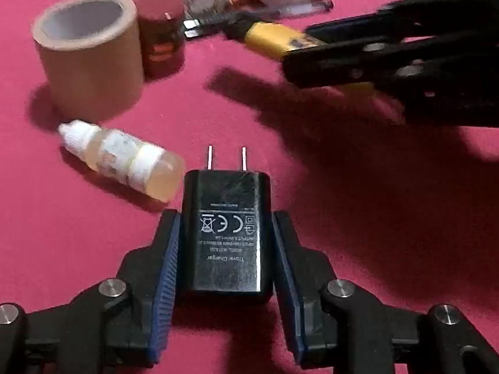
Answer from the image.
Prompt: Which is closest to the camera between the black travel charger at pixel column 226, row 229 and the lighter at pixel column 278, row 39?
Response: black travel charger

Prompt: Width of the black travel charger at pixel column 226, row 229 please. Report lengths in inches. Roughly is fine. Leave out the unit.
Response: 1

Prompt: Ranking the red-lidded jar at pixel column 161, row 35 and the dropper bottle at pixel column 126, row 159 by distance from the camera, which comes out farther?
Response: red-lidded jar

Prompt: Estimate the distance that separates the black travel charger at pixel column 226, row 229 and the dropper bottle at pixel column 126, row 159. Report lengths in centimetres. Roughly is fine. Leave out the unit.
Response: 5

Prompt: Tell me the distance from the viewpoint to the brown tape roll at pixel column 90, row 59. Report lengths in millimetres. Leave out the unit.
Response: 148

